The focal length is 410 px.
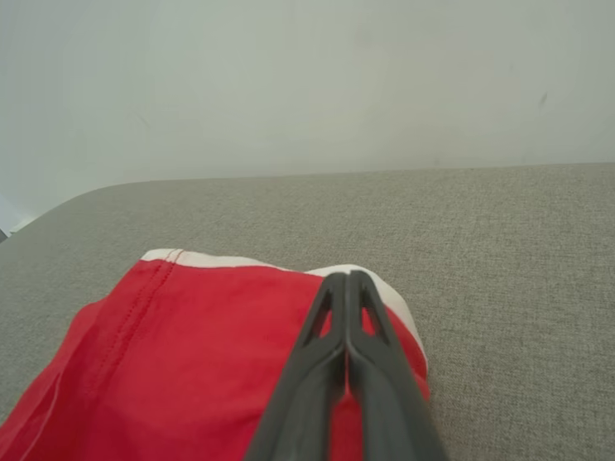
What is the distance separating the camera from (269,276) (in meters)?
0.162

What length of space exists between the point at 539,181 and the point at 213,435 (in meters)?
0.257

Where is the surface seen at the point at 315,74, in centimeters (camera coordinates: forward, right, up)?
(48.7, 1.1, 17.6)

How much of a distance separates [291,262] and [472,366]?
13.4 centimetres

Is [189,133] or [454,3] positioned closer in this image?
[454,3]

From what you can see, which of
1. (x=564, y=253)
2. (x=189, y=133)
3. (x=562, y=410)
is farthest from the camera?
(x=189, y=133)

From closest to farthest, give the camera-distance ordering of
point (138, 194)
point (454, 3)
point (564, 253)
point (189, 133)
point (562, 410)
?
point (562, 410) < point (564, 253) < point (454, 3) < point (138, 194) < point (189, 133)

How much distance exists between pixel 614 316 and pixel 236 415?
153 mm

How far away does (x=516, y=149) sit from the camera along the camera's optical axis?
423mm

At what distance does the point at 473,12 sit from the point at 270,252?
0.301 m

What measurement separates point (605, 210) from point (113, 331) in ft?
0.841

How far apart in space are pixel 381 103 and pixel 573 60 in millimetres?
194

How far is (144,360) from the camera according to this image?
0.157 meters

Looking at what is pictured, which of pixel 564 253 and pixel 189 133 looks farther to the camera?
pixel 189 133

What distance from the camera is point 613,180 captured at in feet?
0.785

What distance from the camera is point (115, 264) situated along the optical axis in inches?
13.49

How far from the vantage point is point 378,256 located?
23.5 cm

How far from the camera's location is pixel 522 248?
204 millimetres

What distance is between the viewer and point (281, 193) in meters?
0.367

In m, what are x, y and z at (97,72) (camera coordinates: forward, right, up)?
(0.635, -0.293, 0.220)

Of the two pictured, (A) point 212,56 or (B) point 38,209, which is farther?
(B) point 38,209

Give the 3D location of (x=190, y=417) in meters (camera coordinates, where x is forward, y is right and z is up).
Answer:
(0.130, -0.037, -0.060)

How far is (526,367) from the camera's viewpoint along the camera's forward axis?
14.5cm
